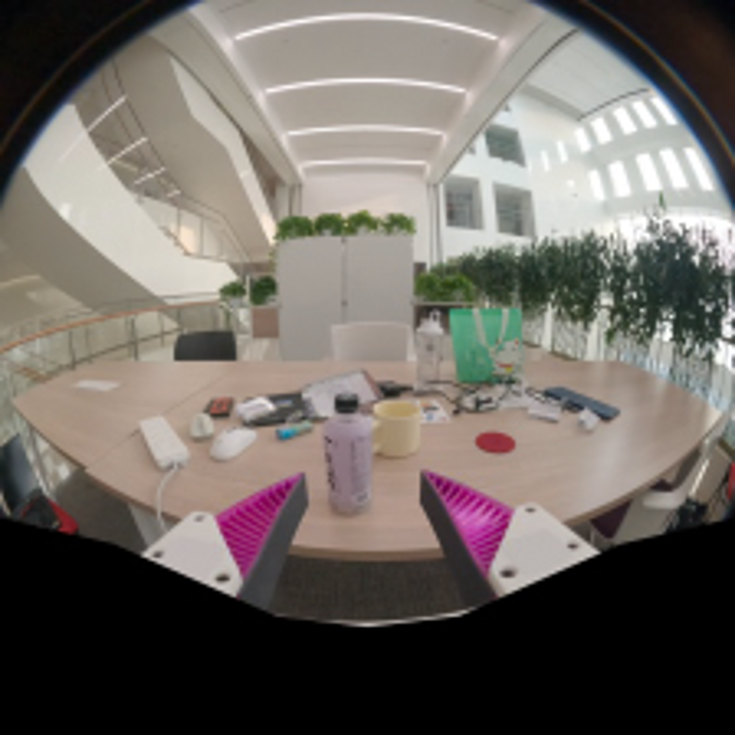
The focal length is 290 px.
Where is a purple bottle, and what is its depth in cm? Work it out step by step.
Pixel: (349, 454)
Endpoints: (326, 454), (372, 454)
Apparent size = 372 - 326 = 46 px
Actual size ≈ 5.8 cm
Depth = focal length · actual size / apparent size = 290 · 5.8 / 46 = 36.6 cm
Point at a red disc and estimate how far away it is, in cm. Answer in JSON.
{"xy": [497, 438], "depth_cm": 57.0}
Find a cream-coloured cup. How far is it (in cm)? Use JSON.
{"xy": [398, 424], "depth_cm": 51.3}
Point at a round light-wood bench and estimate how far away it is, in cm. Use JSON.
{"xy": [132, 401], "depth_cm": 73.9}
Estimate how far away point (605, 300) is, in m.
2.24
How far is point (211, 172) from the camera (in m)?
3.81
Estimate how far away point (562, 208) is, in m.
4.38
